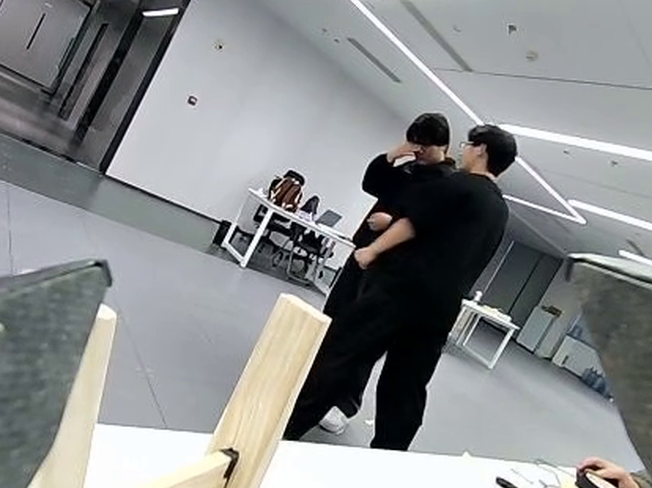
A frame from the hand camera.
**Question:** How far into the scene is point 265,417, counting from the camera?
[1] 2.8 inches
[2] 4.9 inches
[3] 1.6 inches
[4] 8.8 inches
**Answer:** [4] 8.8 inches

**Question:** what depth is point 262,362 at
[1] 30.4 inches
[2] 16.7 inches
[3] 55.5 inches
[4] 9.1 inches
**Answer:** [4] 9.1 inches

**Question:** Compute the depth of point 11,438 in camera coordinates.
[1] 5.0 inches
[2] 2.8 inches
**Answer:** [2] 2.8 inches

